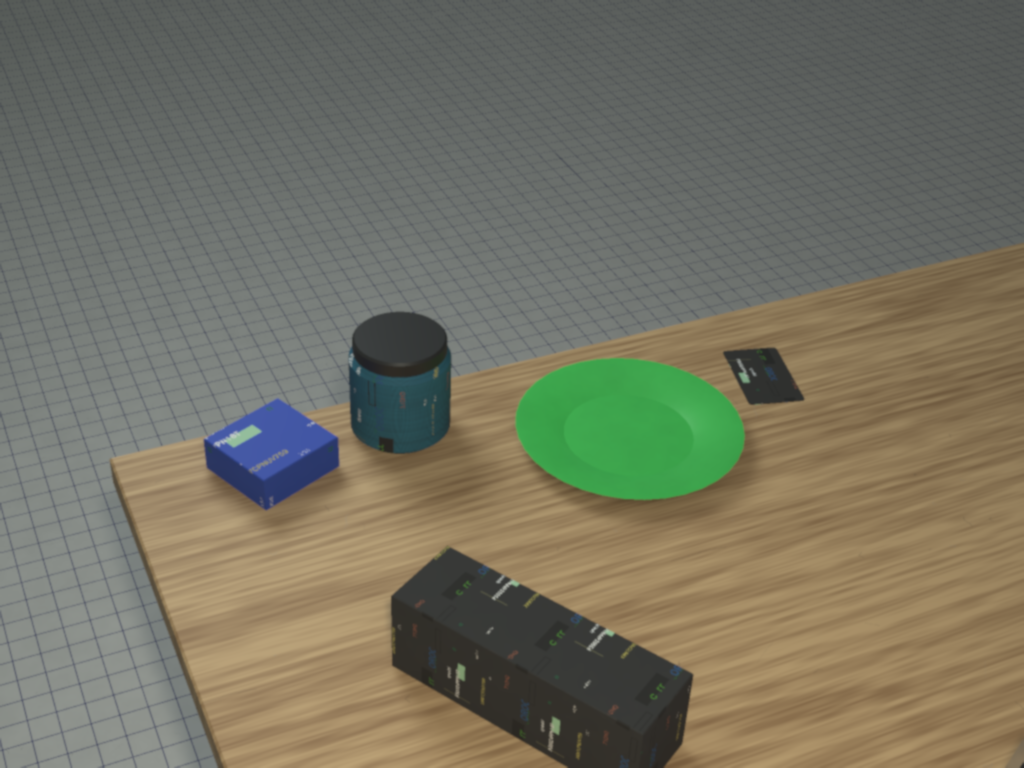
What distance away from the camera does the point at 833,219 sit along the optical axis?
11.301 feet

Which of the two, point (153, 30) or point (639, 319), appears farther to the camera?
point (153, 30)

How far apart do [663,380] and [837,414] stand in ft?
0.528

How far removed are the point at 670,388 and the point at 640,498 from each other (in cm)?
16.5

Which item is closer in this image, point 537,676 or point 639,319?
point 537,676

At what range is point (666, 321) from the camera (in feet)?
10.078

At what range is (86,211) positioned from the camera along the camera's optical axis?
10.973 ft

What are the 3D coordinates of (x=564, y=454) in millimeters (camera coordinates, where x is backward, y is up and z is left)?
(-1268, -61, -45)

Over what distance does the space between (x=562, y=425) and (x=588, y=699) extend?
0.384 meters

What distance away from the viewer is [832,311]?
148.2cm

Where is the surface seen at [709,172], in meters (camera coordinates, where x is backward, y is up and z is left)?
(-3.609, 0.519, -0.484)

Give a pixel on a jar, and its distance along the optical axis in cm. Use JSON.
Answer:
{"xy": [400, 382], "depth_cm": 122.4}

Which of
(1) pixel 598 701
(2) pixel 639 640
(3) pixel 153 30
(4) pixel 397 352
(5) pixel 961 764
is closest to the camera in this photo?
(1) pixel 598 701

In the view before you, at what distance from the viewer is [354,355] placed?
1239 mm

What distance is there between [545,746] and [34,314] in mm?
2264

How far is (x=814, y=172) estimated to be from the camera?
3.630 meters

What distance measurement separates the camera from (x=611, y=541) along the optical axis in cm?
119.4

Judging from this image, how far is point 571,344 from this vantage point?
2991 millimetres
